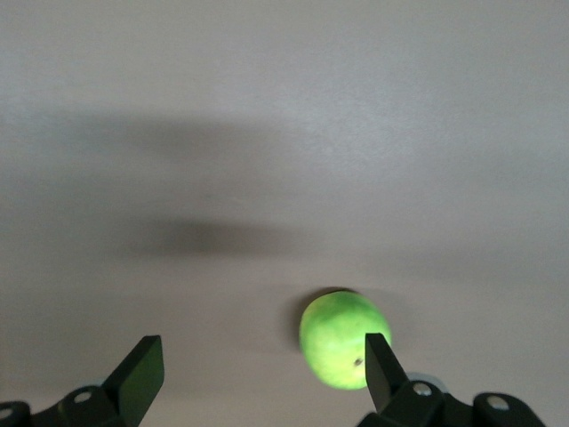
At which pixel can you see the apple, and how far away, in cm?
(342, 338), 28.3 cm

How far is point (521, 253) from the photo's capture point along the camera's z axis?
1.103ft

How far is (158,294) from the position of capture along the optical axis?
329 millimetres

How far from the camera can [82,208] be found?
1.004ft

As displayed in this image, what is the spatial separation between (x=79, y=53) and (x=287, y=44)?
16.9 cm

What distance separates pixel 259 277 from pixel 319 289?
6.0 cm

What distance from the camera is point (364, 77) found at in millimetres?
290

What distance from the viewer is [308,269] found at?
330mm

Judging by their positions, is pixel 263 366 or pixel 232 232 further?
pixel 263 366

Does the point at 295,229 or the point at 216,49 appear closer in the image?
the point at 216,49

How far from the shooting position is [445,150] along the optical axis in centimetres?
30.8

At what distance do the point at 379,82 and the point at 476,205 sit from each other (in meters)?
0.15

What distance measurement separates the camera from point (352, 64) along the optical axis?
0.942ft

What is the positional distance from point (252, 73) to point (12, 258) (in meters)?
0.28

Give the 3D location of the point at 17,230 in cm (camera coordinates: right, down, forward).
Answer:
(-24.4, 1.4, 30.8)

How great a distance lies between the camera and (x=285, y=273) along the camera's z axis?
0.33 meters

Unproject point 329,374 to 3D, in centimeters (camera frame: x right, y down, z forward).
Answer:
(3.6, 13.4, 28.8)

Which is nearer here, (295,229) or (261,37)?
(261,37)
